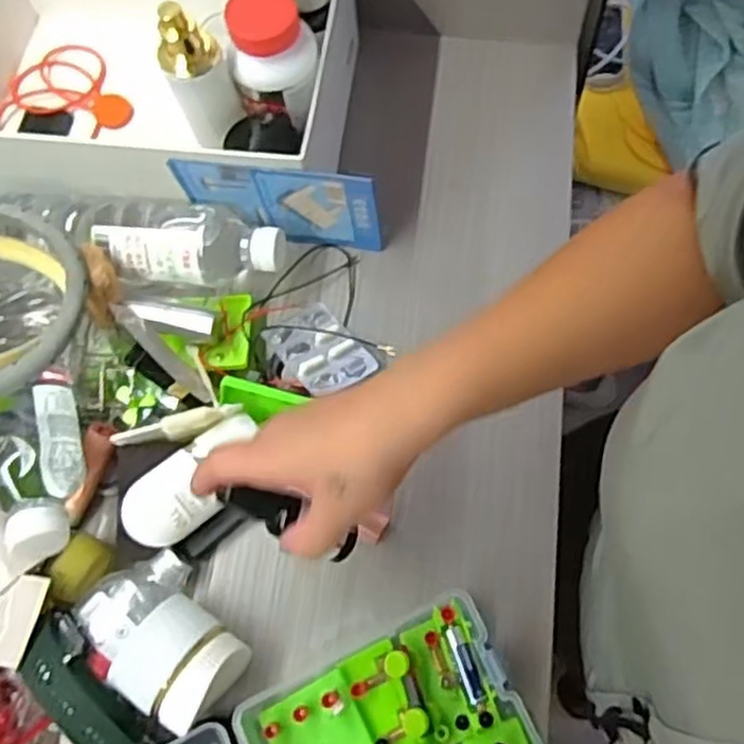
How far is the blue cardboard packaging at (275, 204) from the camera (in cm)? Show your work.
Edge pixels: (186, 196), (379, 215)
Real span: about 14.1 cm
Span in pixels = sqrt((379 - 186)^2 + (215 - 196)^2) = 194 px
Focal length: about 740 px
Depth = focal length * real span / span in pixels = 740 * 14.1 / 194 = 53.8 cm
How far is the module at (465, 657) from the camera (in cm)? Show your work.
Edge pixels: (444, 605), (489, 727)
Real span: about 8.2 cm
Span in pixels = sqrt((489 - 444)^2 + (727 - 605)^2) = 130 px
Depth = focal length * real span / span in pixels = 740 * 8.2 / 130 = 46.7 cm
